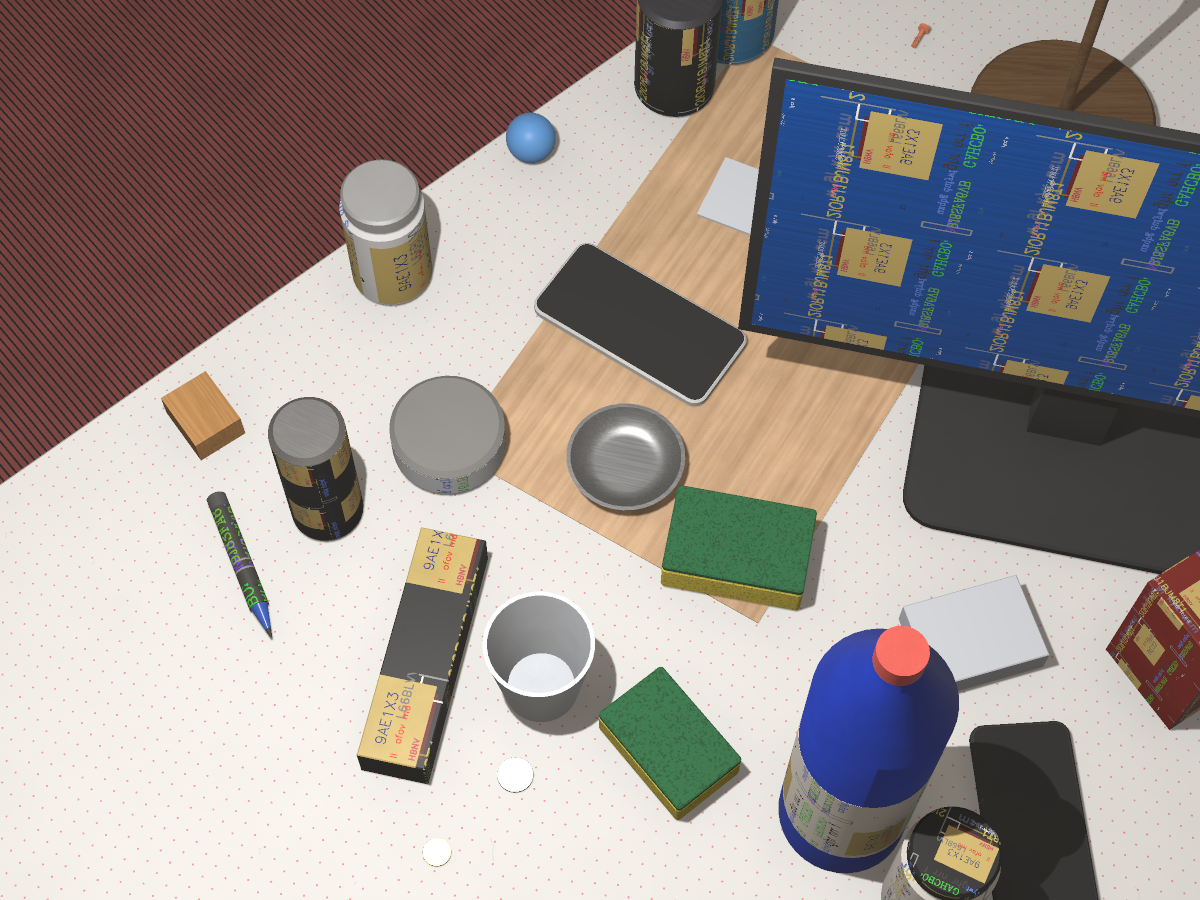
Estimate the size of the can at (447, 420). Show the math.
Physical size ≈ 8.8 cm
Edge pixels: (447, 376), (447, 493)
Size in pixels = 493 - 376 = 117 px
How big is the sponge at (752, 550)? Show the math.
Physical size ≈ 10.1 cm
Edge pixels: (668, 535), (808, 560)
Size in pixels = √((808 - 668)² + (560 - 535)²) = 142 px
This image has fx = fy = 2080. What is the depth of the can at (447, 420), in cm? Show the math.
Depth = focal length × physical size / size in pixels = 2080 × 8.8 / 117 = 156.4 cm
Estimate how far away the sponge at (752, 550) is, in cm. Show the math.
Depth = focal length × physical size / size in pixels = 2080 × 10.1 / 142 = 147.9 cm
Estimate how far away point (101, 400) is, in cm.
237.6
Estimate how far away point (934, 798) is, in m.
1.442
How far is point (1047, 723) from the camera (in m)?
1.458
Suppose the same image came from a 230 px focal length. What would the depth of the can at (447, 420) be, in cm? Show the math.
Depth = focal length × physical size / size in pixels = 230 × 8.8 / 117 = 17.3 cm
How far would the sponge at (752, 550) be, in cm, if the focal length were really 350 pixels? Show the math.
Depth = focal length × physical size / size in pixels = 350 × 10.1 / 142 = 24.9 cm
